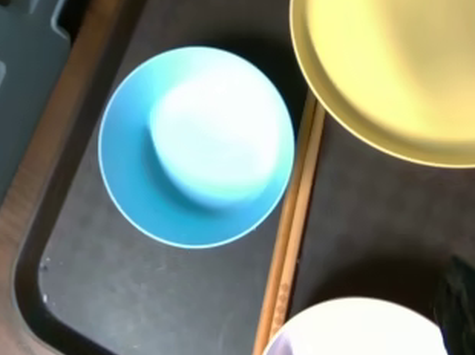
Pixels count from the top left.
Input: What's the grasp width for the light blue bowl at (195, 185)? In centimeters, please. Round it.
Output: The light blue bowl at (195, 185) measures 12 centimeters across.
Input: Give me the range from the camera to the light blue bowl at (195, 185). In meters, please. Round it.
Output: Along the camera's viewing axis, the light blue bowl at (195, 185) is 0.34 meters out.
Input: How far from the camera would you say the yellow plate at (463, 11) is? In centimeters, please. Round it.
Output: From the lens, the yellow plate at (463, 11) is about 31 centimeters away.
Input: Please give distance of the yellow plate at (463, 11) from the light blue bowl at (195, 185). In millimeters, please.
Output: The distance of the yellow plate at (463, 11) from the light blue bowl at (195, 185) is about 202 millimeters.
